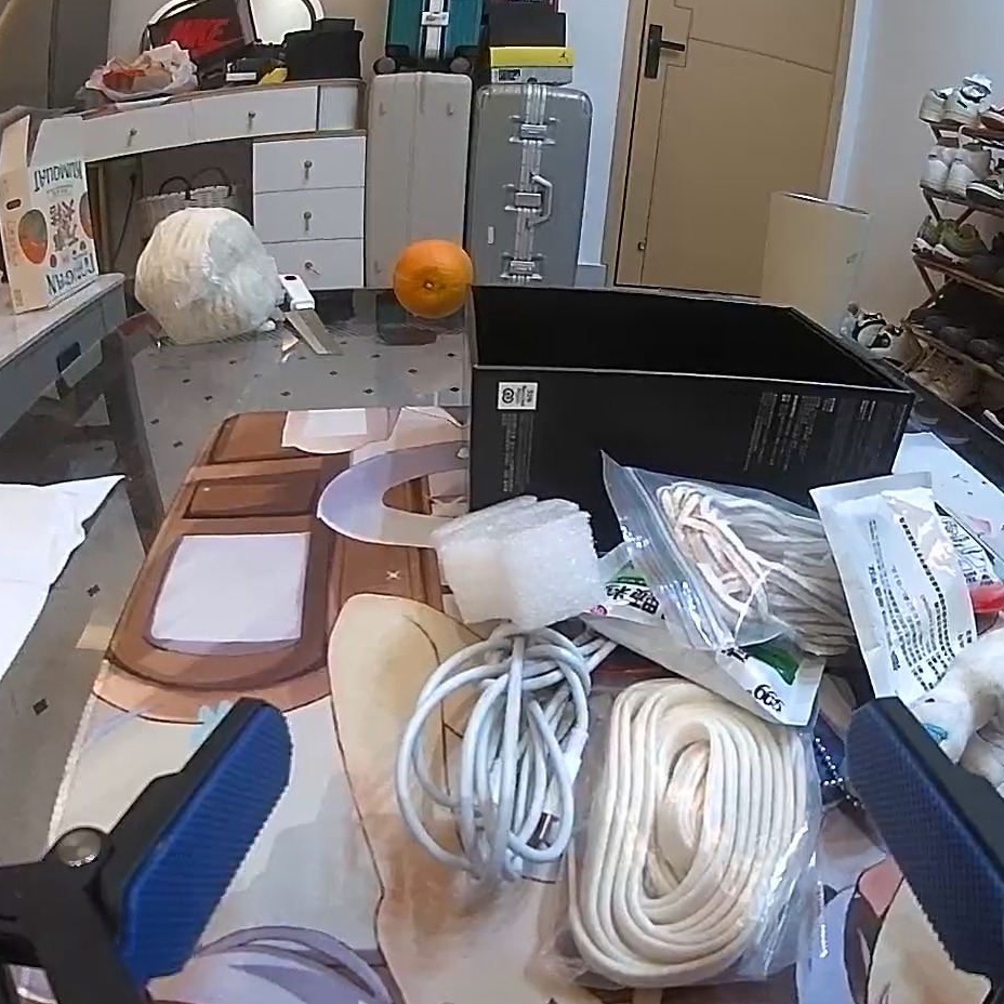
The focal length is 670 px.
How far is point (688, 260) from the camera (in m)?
2.526
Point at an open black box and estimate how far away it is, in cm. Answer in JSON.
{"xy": [684, 419], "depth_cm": 23.4}
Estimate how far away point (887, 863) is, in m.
0.147
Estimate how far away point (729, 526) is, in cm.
20.9
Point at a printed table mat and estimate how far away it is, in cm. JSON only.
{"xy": [381, 873], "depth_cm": 13.8}
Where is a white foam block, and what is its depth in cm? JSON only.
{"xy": [516, 565], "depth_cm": 15.2}
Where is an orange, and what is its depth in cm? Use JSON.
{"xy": [432, 280], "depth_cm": 47.5}
